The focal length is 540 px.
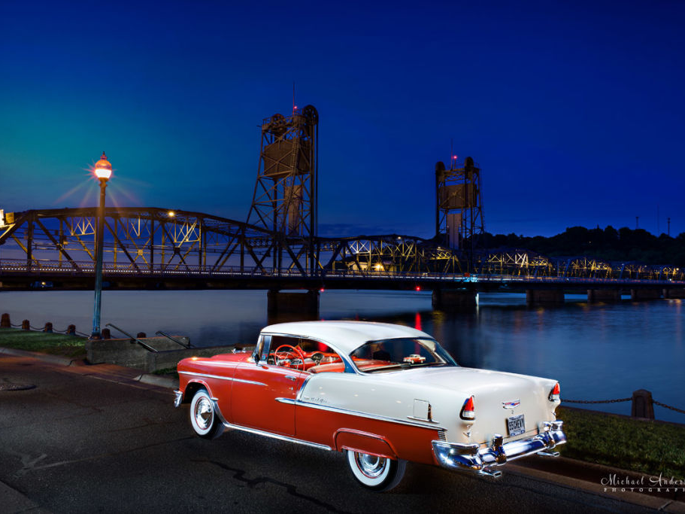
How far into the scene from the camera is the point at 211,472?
256 inches

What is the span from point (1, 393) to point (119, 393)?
7.74 ft

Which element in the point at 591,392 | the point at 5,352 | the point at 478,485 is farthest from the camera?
the point at 591,392

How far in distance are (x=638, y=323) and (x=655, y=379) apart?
1733 inches

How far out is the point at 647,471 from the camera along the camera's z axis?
6.28 meters

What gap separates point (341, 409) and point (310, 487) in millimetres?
1002

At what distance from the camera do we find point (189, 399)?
825cm

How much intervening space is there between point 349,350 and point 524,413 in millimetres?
1962

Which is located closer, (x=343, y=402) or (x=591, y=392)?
(x=343, y=402)

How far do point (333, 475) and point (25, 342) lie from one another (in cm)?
1716

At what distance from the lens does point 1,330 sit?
24.9 m

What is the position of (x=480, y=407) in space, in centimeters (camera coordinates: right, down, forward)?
(130, 141, 500)

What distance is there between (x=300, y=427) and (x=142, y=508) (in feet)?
5.86

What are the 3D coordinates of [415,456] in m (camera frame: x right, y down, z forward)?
(0.69, 1.89, 5.09)

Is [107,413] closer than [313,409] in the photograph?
No

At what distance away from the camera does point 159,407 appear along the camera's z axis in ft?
33.0

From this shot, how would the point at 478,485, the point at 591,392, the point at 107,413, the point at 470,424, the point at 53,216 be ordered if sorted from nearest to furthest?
the point at 470,424 → the point at 478,485 → the point at 107,413 → the point at 591,392 → the point at 53,216

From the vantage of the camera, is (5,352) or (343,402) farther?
(5,352)

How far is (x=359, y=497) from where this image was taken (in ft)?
18.6

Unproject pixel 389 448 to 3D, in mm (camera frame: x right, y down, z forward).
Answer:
(461, 1884, 5296)

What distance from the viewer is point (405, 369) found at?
20.5 feet

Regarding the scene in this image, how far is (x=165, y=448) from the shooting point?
7514 millimetres

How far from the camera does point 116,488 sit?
234 inches
